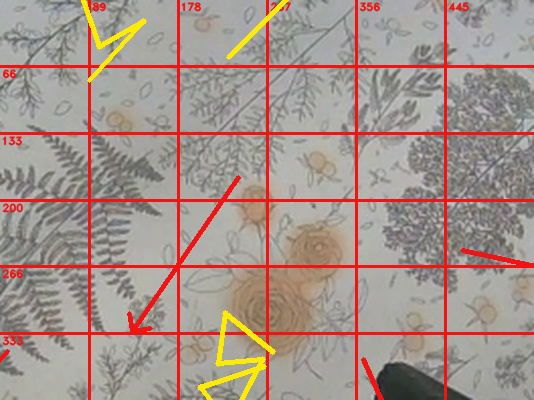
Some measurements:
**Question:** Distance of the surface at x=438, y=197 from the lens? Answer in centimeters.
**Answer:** 45.2

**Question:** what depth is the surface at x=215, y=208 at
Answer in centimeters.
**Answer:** 40.4

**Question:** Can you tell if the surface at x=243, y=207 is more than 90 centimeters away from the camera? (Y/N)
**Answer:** N

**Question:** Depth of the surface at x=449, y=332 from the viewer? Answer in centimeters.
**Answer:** 42.3

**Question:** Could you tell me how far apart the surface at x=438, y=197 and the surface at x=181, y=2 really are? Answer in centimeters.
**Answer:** 17.6

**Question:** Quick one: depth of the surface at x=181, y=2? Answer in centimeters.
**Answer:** 44.3

